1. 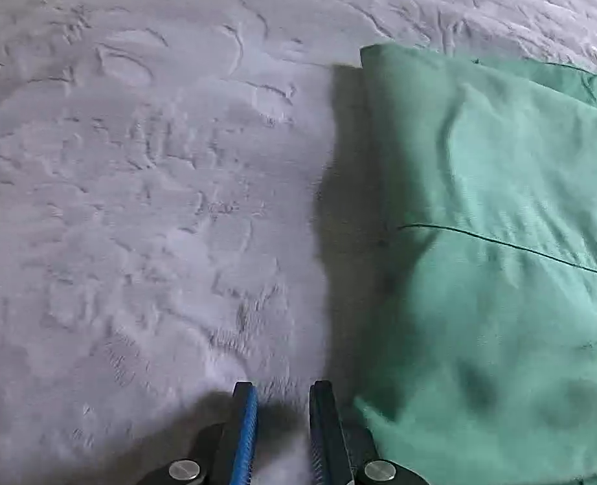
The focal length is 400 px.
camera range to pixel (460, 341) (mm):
123
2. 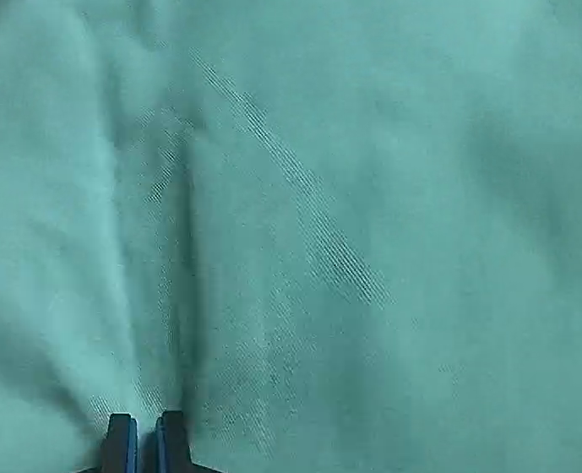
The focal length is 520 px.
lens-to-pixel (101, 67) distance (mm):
175
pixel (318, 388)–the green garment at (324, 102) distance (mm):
77
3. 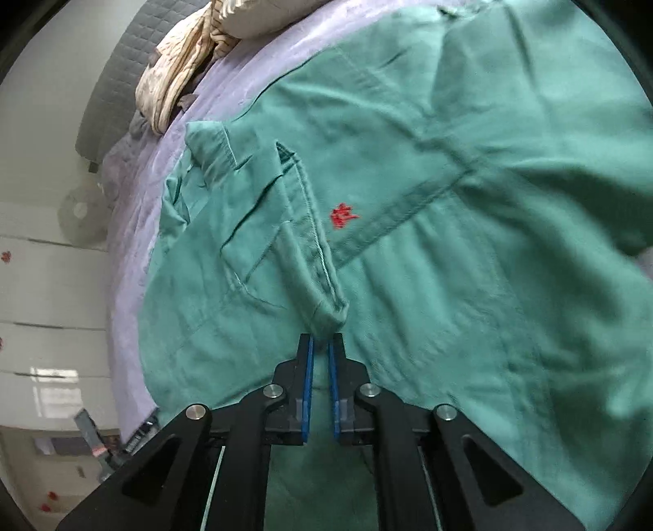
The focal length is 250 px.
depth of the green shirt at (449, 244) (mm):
90
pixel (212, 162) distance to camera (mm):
205
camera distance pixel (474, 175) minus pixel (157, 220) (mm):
-278
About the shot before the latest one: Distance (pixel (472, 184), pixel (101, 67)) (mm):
131
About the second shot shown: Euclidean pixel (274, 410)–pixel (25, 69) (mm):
164
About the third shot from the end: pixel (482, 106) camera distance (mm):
179
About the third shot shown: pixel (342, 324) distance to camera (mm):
114
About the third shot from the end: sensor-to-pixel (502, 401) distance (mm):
114
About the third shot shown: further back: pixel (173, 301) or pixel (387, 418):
pixel (173, 301)
